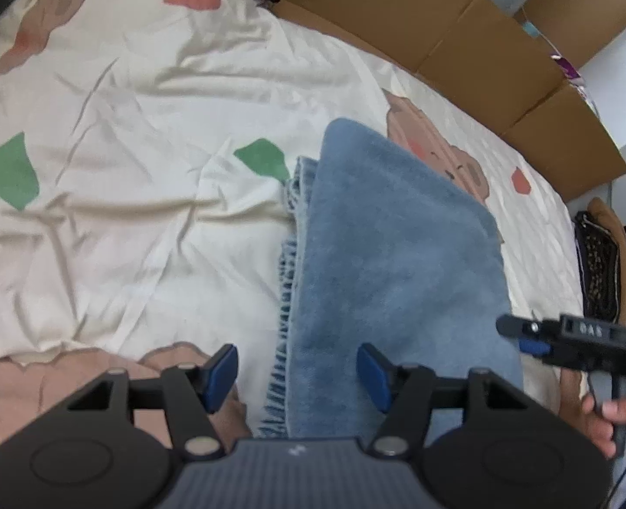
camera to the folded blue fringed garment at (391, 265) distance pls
Depth: 17.2 cm.
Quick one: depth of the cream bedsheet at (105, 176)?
It's roughly 16.8 cm from the lens.
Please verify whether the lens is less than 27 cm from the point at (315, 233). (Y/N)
Y
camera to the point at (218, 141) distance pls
About 21.9 cm.
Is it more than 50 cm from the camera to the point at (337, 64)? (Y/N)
N
